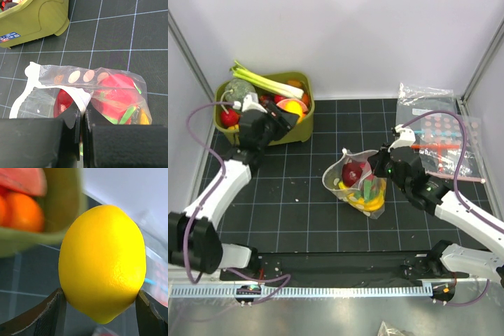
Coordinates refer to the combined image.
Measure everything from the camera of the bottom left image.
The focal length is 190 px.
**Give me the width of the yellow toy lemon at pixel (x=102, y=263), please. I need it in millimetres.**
about 65 mm

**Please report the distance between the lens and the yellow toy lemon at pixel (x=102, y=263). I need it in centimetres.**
about 12.1 cm

